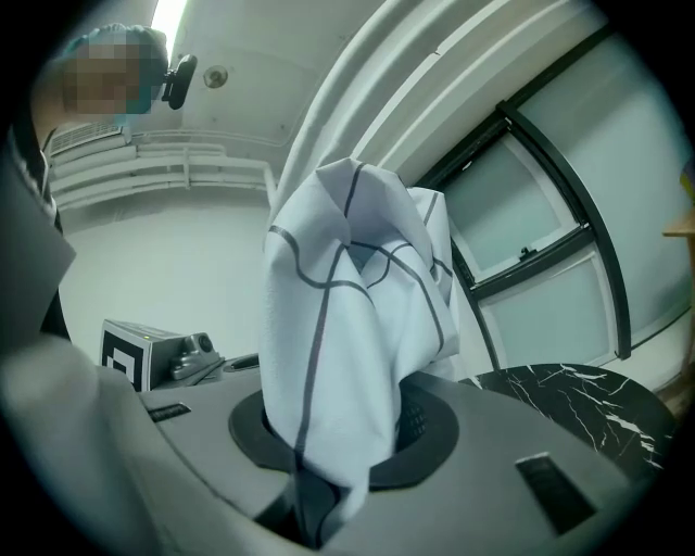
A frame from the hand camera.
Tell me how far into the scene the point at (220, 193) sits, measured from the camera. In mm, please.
It's 1476 mm away.
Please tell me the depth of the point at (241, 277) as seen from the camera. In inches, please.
Maybe 51 in.
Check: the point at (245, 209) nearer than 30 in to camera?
No
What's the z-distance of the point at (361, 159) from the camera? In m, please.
Roughly 0.97 m from the viewpoint.
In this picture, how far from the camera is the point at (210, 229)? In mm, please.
1271 mm.
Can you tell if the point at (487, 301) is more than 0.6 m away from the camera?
Yes
